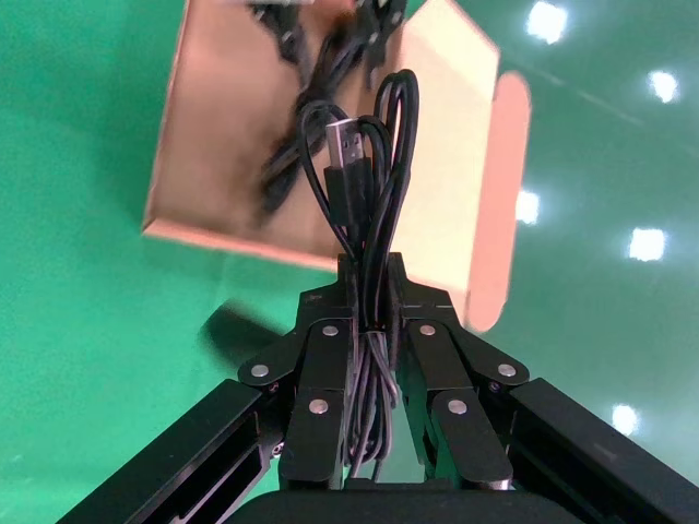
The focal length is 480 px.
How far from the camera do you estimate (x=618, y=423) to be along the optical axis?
63.9cm

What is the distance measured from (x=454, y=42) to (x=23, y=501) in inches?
20.29

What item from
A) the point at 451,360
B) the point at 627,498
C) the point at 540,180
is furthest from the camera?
the point at 540,180

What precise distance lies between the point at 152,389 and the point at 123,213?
5.37 inches

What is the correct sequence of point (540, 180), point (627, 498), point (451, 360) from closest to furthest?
point (627, 498)
point (451, 360)
point (540, 180)

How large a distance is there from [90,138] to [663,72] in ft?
2.462

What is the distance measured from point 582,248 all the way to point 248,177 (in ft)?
1.422

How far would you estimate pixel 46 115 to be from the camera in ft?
1.086

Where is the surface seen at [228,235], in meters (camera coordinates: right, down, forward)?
(-0.098, -0.022, 0.386)

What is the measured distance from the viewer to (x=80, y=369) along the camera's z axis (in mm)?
341

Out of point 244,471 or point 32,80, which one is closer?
point 244,471

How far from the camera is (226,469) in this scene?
0.283ft

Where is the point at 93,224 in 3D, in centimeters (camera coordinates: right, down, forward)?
(-18.8, -2.8, 34.5)

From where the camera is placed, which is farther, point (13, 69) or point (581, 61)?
point (581, 61)

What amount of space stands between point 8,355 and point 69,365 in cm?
3.8

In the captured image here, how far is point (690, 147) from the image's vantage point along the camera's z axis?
0.721m

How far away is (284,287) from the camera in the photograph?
1.357ft

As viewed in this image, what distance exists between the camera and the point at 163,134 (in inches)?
14.29

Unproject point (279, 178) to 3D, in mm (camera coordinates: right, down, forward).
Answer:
(-59, -69, 397)

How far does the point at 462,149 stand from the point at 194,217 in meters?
0.270

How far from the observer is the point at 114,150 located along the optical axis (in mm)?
352

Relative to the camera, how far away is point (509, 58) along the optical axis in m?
0.541
